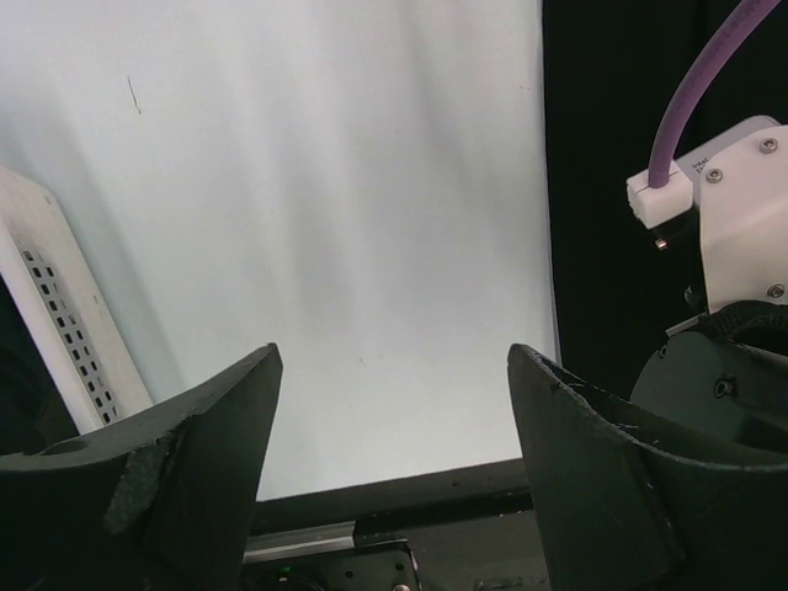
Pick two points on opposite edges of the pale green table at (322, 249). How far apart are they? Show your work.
True span ≈ 33.5 cm
Edge pixels: (83, 249), (548, 249)
Span in the image = 548 - 83 = 465 px
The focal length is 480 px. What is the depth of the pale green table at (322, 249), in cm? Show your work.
Distance from the camera = focal length * true span / span in the image = 480 * 33.5 / 465 = 34.6 cm
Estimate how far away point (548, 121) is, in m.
0.312
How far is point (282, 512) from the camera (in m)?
0.386
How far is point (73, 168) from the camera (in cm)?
34.0
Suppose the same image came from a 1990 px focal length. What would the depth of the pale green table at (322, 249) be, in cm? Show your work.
Distance from the camera = focal length * true span / span in the image = 1990 * 33.5 / 465 = 143.4 cm
